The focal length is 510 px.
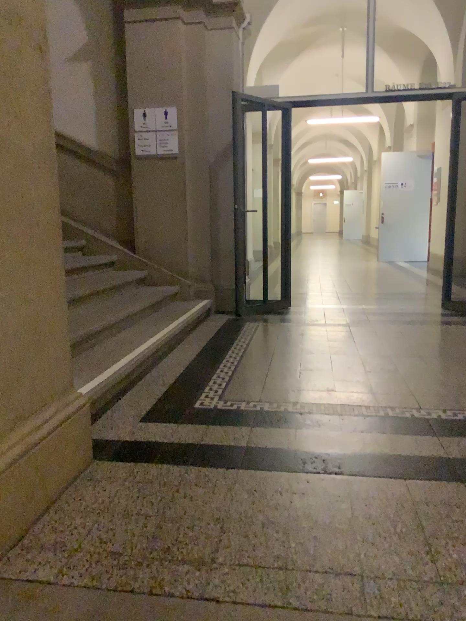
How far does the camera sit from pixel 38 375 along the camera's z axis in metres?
1.70

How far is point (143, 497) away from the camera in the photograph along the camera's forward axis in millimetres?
1747

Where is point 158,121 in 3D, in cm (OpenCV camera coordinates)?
(-72, -176, 498)

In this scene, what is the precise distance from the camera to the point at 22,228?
5.26 feet

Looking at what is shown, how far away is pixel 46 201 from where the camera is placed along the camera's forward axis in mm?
1733

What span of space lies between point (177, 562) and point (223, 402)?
49.7 inches

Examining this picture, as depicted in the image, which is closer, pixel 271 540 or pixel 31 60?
pixel 271 540

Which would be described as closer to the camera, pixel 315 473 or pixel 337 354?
pixel 315 473

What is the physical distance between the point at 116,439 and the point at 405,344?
234cm

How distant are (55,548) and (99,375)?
3.95 feet

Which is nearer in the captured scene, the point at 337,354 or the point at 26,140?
the point at 26,140

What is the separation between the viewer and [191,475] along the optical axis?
1897mm

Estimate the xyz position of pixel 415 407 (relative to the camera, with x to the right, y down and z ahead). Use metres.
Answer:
(0.90, 0.51, 2.53)

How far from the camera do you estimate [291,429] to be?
2.30 m

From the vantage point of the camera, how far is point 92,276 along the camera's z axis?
434cm

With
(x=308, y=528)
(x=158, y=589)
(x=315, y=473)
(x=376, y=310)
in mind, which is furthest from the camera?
(x=376, y=310)

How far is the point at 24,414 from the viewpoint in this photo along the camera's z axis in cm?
160

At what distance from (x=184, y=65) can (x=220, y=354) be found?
2958 mm

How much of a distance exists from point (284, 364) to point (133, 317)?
1306mm

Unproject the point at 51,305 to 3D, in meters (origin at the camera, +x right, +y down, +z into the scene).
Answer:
(-0.63, 0.01, 1.79)

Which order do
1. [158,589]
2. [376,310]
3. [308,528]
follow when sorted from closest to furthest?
1. [158,589]
2. [308,528]
3. [376,310]

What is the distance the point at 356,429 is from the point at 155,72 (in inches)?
157

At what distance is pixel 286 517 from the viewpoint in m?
1.61
